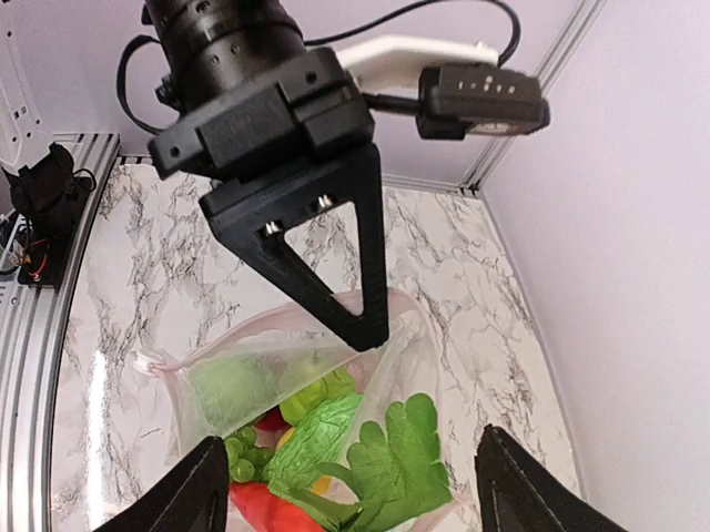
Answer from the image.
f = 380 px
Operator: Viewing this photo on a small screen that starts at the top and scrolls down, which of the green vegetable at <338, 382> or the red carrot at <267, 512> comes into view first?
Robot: The green vegetable.
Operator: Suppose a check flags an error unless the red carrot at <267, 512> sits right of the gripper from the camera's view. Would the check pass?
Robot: No.
